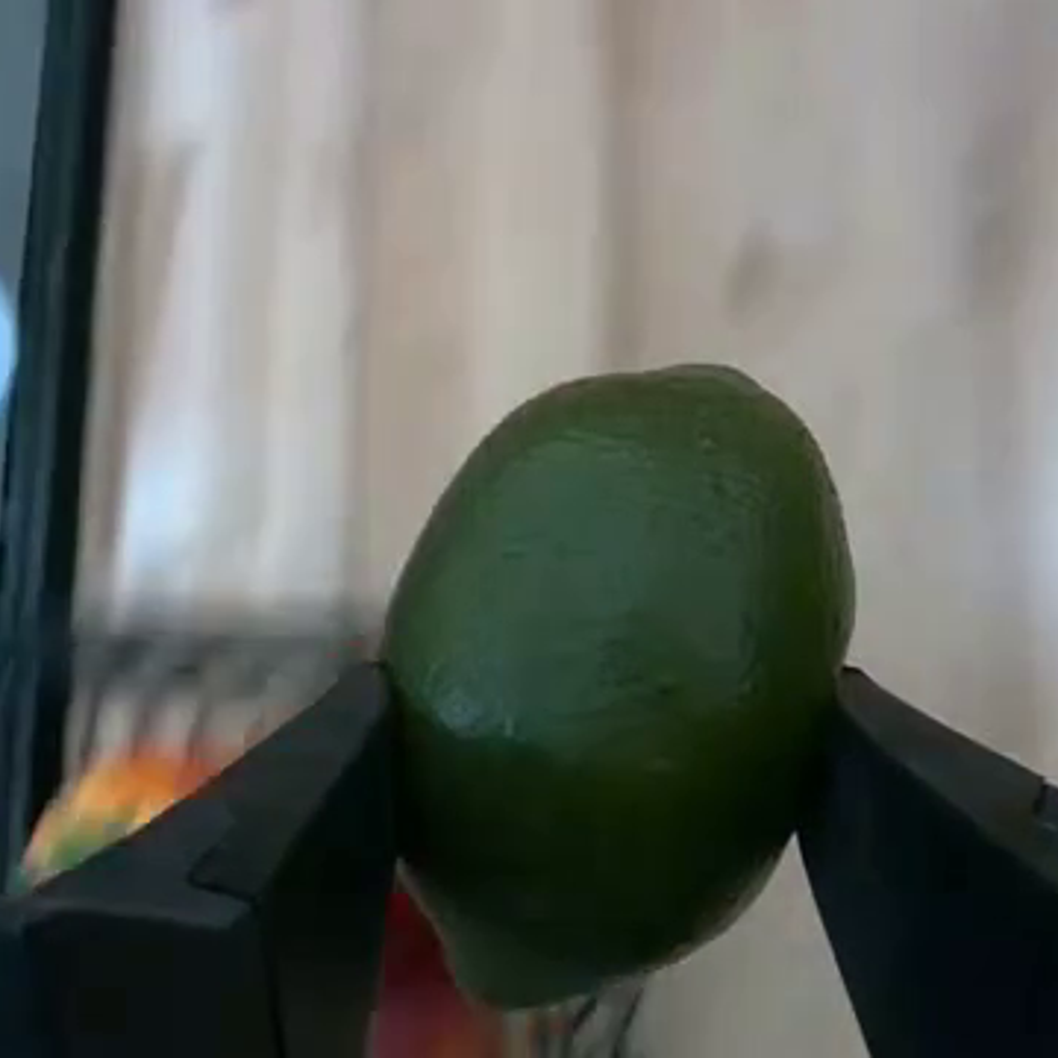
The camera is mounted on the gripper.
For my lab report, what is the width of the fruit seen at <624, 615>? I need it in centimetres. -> About 4.2cm.
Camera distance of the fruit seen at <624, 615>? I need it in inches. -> About 3.4in.
